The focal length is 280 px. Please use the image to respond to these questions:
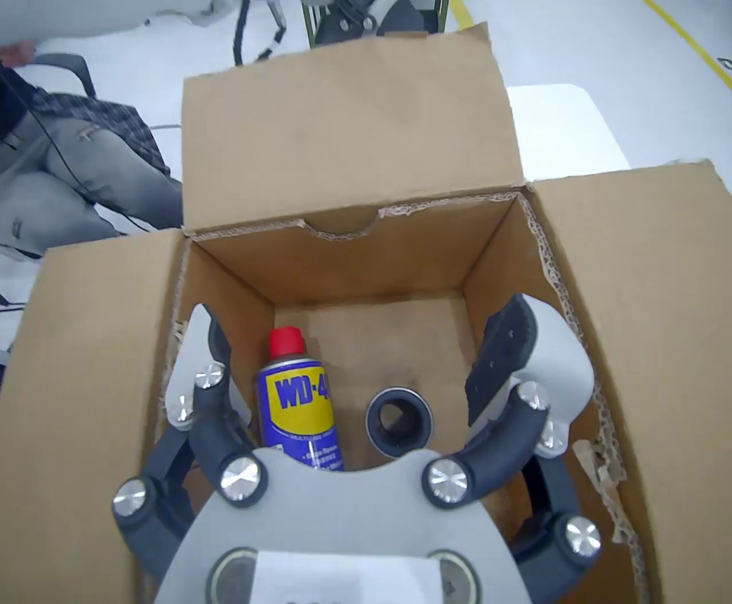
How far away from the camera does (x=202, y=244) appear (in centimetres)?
19.2

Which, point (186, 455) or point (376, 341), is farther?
point (376, 341)

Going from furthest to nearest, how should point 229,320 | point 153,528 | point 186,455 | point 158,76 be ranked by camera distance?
point 158,76, point 229,320, point 186,455, point 153,528

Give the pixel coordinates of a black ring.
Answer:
[400,421]

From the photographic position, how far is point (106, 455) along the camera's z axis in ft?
0.447

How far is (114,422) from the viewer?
14.3 cm

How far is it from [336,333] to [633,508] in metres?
0.249

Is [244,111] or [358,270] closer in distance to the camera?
[244,111]

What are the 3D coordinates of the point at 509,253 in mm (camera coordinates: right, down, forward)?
(106, -28, 184)

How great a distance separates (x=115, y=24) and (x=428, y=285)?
37.6 centimetres

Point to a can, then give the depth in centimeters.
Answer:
[297,407], 22.1 centimeters

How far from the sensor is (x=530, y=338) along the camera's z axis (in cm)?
7.2

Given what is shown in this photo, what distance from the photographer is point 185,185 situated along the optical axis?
186 mm

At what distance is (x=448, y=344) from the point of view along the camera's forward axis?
0.279m

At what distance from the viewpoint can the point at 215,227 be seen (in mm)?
180

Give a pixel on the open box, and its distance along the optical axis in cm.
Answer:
(354,269), 24.3 cm

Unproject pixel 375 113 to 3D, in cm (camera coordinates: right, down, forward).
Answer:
(1.3, -11.8, 17.5)

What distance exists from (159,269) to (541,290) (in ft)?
0.769

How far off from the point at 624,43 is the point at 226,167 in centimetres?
247.9

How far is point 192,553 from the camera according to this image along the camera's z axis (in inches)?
1.95
